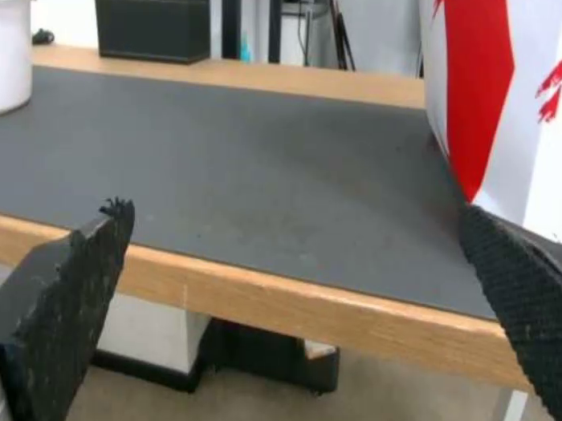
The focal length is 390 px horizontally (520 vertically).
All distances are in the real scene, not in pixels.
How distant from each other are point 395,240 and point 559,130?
0.103 m

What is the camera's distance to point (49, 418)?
3.04 inches

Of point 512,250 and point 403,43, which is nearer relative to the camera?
point 512,250

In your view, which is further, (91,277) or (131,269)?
(131,269)

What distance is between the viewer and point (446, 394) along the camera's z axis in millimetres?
1237

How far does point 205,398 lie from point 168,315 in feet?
0.737

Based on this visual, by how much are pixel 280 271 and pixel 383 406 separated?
1.077 meters

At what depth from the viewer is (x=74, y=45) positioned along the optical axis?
92.5 centimetres

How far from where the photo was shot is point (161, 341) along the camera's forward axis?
1153mm

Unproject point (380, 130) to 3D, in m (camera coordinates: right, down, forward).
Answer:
(0.116, -0.071, 0.460)

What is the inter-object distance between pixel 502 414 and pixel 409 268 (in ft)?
2.605

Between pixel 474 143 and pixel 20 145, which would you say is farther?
pixel 20 145

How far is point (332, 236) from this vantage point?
267 mm

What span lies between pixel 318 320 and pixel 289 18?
6.031 ft

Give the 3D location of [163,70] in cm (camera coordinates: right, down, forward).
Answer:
(-22.0, -19.7, 71.7)

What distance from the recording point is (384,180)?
1.130ft

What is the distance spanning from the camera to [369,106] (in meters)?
0.551

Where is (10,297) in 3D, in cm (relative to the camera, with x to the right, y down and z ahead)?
(-5.6, 1.3, 7.8)

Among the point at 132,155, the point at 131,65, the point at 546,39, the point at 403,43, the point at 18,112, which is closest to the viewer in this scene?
the point at 546,39

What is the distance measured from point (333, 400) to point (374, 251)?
1021 mm

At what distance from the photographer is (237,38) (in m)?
1.013

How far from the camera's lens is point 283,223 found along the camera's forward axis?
0.277m

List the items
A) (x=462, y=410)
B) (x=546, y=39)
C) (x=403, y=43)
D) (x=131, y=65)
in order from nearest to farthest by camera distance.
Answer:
(x=546, y=39)
(x=131, y=65)
(x=462, y=410)
(x=403, y=43)
